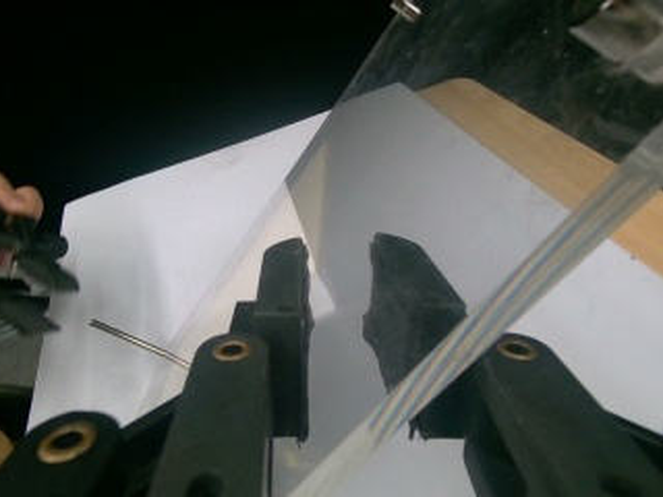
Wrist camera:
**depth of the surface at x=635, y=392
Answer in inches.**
approximately 11.5 inches

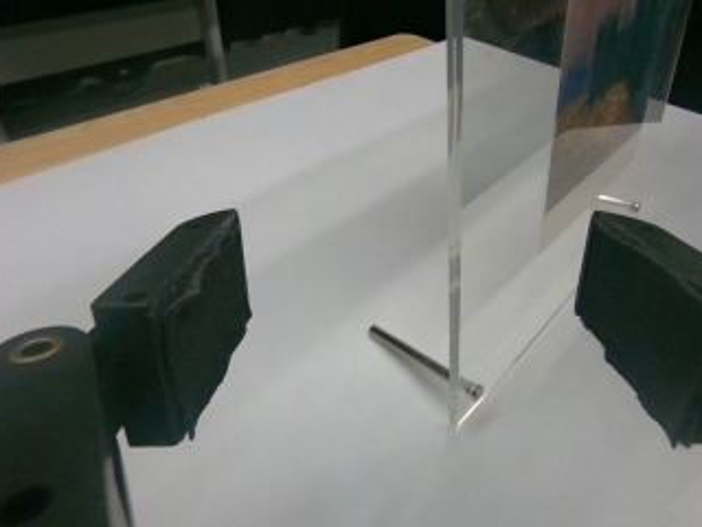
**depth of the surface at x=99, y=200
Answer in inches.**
approximately 13.4 inches

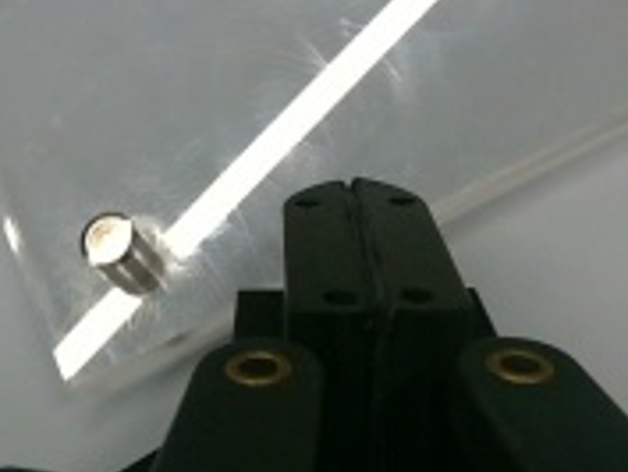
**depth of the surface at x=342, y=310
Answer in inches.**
approximately 3.2 inches

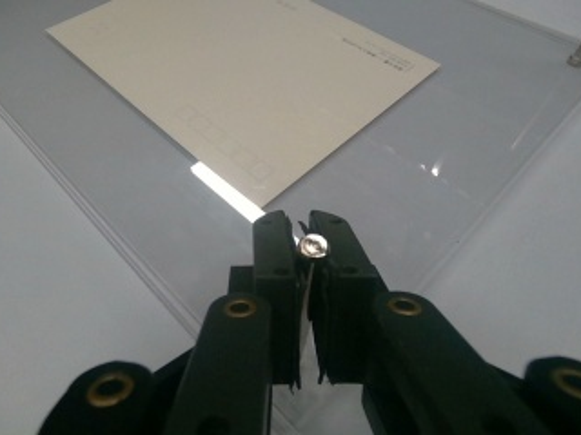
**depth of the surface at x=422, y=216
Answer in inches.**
approximately 6.4 inches

